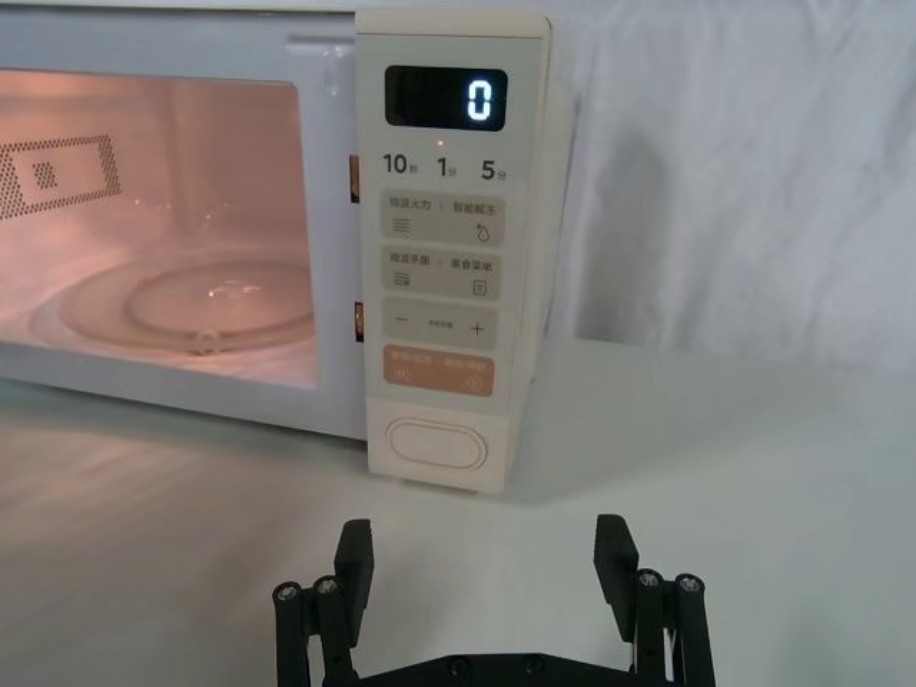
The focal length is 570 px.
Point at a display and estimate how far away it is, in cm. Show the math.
Position in the image: (445, 99)
Edges: (385, 95), (506, 101)
Apparent size = sqrt((506 - 385)**2 + (101 - 95)**2) = 121 px
Physical size ~ 5.2 cm
Distance from the camera = focal length * physical size / apparent size = 570 * 5.2 / 121 = 24.5 cm
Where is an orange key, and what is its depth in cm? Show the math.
Position in the image: (437, 375)
Edges: (383, 363), (494, 378)
Apparent size = sqrt((494 - 383)**2 + (378 - 363)**2) = 112 px
Physical size ~ 5.9 cm
Distance from the camera = focal length * physical size / apparent size = 570 * 5.9 / 112 = 30.0 cm
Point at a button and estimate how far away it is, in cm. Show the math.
Position in the image: (437, 444)
Edges: (388, 436), (486, 451)
Apparent size = sqrt((486 - 388)**2 + (451 - 436)**2) = 99 px
Physical size ~ 5.6 cm
Distance from the camera = focal length * physical size / apparent size = 570 * 5.6 / 99 = 32.2 cm
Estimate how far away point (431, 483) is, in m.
0.347
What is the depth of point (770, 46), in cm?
49.7
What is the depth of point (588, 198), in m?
0.576
